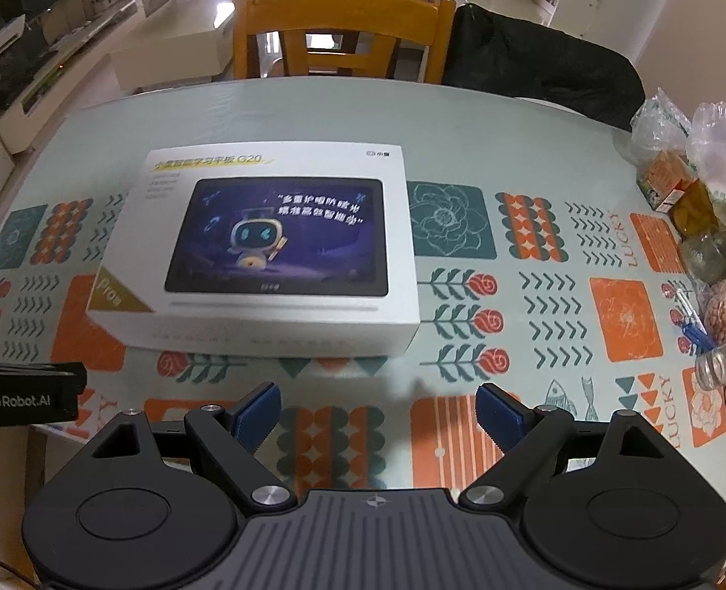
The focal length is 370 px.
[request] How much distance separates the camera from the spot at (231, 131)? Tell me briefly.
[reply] About 0.401 m.
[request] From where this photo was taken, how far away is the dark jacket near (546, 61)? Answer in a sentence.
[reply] That's 0.574 m.
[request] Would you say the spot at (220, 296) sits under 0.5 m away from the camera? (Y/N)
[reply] Y
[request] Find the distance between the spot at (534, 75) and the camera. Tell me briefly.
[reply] About 0.592 m.
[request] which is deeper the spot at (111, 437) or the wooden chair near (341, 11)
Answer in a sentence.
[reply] I'd go with the wooden chair near (341, 11).
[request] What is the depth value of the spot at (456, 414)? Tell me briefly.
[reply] Approximately 0.266 m.
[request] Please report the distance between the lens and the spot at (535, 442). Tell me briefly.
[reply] About 0.071 m from the camera.
